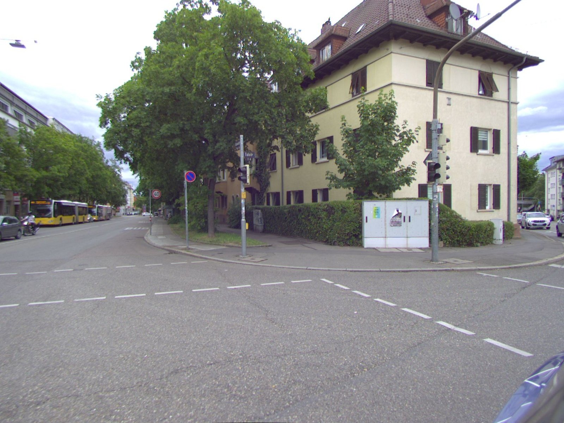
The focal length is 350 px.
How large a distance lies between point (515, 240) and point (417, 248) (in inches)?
275

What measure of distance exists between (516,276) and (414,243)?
470cm

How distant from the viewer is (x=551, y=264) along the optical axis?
1032 cm

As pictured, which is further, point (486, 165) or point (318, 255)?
point (486, 165)

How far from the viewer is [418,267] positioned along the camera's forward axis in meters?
9.44

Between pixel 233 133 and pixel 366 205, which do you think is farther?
pixel 233 133

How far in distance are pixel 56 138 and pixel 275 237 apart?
48.7 m

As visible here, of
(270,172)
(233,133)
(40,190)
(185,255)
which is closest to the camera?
(185,255)

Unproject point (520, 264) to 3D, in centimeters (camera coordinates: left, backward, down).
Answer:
(-645, -1004, 137)

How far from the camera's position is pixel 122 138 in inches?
549

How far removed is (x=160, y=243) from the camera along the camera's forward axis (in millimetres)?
16451

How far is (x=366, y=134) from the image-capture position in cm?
1380

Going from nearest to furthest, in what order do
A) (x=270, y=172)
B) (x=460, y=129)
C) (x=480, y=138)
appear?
(x=460, y=129) < (x=480, y=138) < (x=270, y=172)

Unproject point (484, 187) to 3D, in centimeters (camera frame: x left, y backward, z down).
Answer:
(-1063, -1936, -124)

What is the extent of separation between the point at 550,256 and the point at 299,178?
14.8 m

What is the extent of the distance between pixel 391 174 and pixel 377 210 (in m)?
1.48

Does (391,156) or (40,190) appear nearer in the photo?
(391,156)

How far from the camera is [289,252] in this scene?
11921 millimetres

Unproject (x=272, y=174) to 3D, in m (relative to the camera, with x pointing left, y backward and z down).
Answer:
(0.76, -27.45, -2.80)

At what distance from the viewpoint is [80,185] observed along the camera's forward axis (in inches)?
2188

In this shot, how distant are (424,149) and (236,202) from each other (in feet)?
61.7

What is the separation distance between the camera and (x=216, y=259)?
11253 mm

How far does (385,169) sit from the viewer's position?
14.2 m
